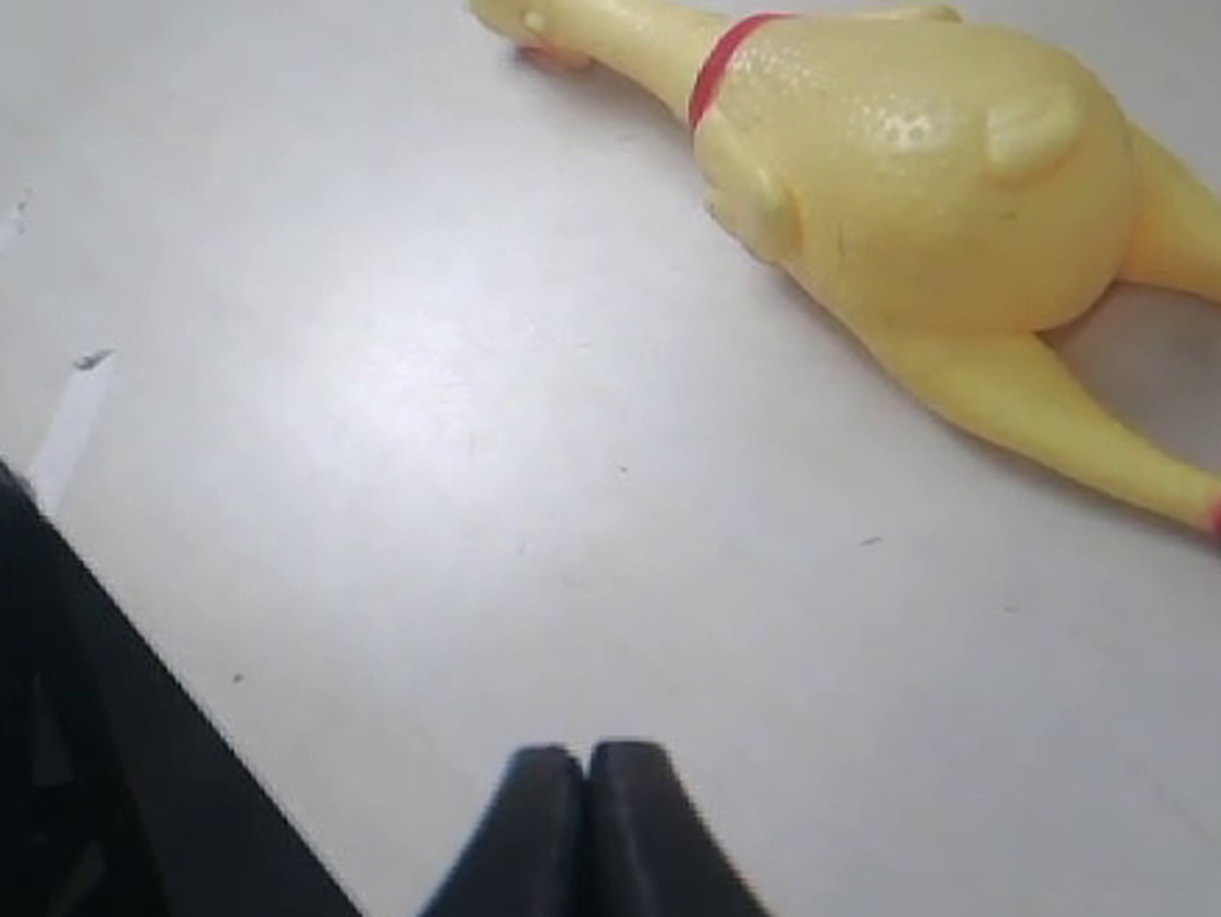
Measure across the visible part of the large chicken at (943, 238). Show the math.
Physical size ≈ 8.8 cm
Endpoints: (862, 343), (1080, 64)
Apparent size = sqrt((1080 - 862)^2 + (343 - 64)^2) = 354 px
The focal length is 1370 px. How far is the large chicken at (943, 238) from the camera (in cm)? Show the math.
Depth = focal length * physical size / apparent size = 1370 * 8.8 / 354 = 34.1 cm
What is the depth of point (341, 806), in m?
0.39
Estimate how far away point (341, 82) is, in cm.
55.1
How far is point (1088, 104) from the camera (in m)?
0.32
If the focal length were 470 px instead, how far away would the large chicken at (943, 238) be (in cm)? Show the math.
Depth = focal length * physical size / apparent size = 470 * 8.8 / 354 = 11.7 cm
